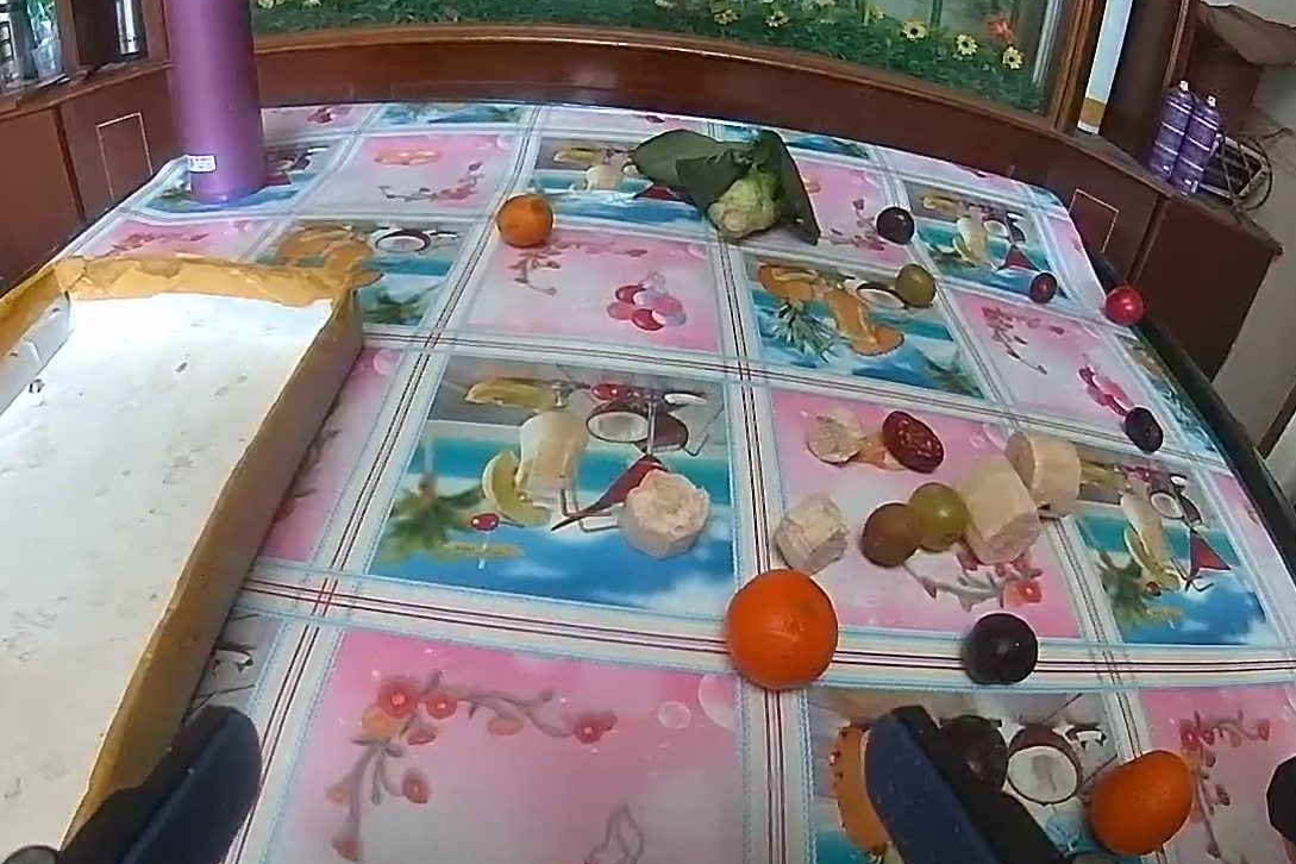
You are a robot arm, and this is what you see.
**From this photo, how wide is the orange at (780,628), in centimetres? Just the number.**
3.4

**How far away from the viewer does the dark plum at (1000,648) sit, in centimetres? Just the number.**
20.3

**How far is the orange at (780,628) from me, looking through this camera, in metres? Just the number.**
0.197

